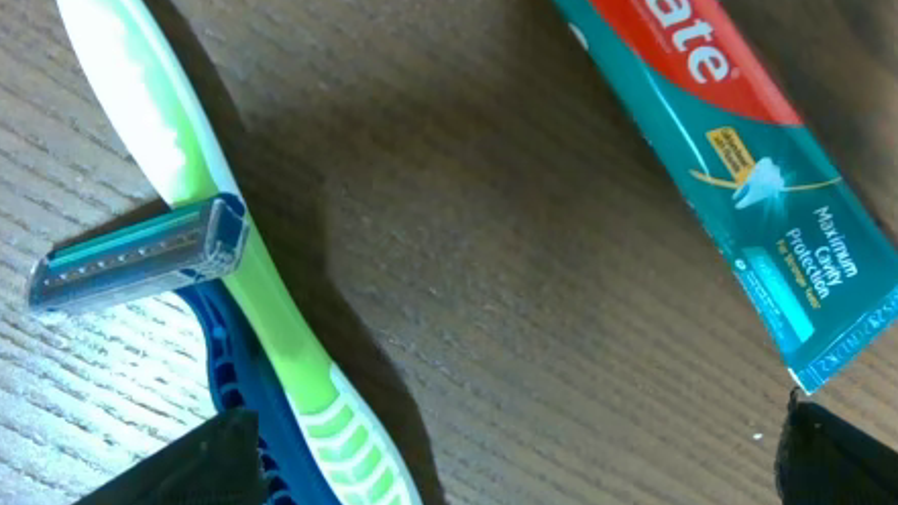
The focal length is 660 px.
Question: In the wrist view, how should the gripper be shifted to sit in line with the green-and-white toothbrush?
Answer: left 0.060m and up 0.045m

Question: In the wrist view, how should the gripper be shifted to sit in line with the toothpaste tube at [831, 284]?
Answer: right 0.066m and up 0.000m

Question: How far must I push the gripper forward so the fingertips line up with the green-and-white toothbrush?
Answer: 0.035m

Question: 0.07m forward along the gripper axis — would that still leave it short of the toothpaste tube? Return a boolean.
Answer: false

